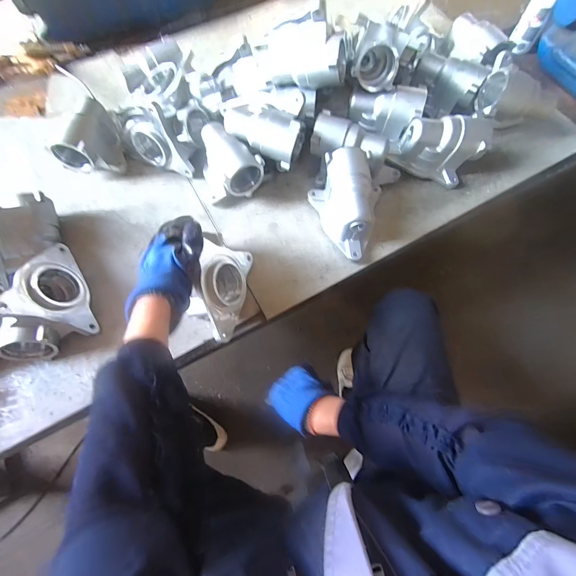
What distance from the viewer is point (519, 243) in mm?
1017

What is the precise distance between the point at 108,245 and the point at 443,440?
0.60 meters

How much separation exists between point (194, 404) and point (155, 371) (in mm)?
636

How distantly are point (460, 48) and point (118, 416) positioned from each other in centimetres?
91.1

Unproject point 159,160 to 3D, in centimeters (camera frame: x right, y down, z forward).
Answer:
(-25.4, -25.0, 59.9)

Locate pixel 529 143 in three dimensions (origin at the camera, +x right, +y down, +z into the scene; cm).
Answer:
(51.1, -30.4, 64.2)

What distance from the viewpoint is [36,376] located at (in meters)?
0.48

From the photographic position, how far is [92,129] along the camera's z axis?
1.896 feet

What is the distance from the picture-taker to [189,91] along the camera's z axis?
0.57m

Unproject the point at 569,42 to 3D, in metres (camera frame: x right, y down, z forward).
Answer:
(0.622, -0.543, 0.673)

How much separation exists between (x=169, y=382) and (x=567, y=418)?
1.12m

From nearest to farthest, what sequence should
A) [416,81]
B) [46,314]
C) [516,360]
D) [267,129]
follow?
[46,314] < [267,129] < [416,81] < [516,360]

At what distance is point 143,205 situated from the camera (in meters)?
0.60

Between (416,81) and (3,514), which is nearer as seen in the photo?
(416,81)

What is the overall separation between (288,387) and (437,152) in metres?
0.50

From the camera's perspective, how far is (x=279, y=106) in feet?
1.82

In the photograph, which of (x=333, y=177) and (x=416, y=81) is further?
(x=416, y=81)

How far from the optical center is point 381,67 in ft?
1.98

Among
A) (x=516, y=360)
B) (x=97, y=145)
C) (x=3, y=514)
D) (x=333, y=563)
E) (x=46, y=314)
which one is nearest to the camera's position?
(x=333, y=563)

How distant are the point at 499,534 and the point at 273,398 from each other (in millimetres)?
346

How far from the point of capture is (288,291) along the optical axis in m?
0.54

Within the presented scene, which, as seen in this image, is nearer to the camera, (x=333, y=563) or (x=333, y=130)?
(x=333, y=563)

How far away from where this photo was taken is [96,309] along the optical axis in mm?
520
